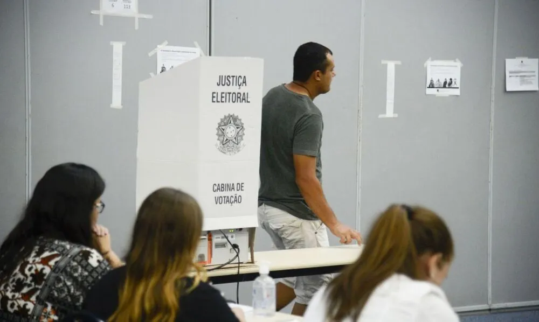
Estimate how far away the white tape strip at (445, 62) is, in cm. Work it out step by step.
Opposite edges: (423, 64), (462, 63)
True size ~ 26.4 cm
Apparent size = sqrt((462 - 423)**2 + (64 - 63)**2) = 39 px
Focal length ~ 1430 px
Distance from the camera = focal length * true size / apparent size = 1430 * 26.4 / 39 = 968.0 cm
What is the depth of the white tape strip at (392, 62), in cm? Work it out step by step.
Opposite edges: (381, 62), (401, 62)
True size ~ 13.5 cm
Apparent size = 401 - 381 = 20 px
Distance from the camera = focal length * true size / apparent size = 1430 * 13.5 / 20 = 965.2 cm
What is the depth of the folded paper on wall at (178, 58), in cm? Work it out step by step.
Opposite edges: (156, 68), (200, 50)
True size ~ 27.6 cm
Apparent size = sqrt((200 - 156)**2 + (68 - 50)**2) = 48 px
Distance from the camera = focal length * true size / apparent size = 1430 * 27.6 / 48 = 822.2 cm
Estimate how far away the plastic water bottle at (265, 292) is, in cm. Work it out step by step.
Opposite edges: (264, 261), (264, 316)
True size ~ 20.0 cm
Apparent size = 316 - 261 = 55 px
Distance from the camera = focal length * true size / apparent size = 1430 * 20.0 / 55 = 520.0 cm
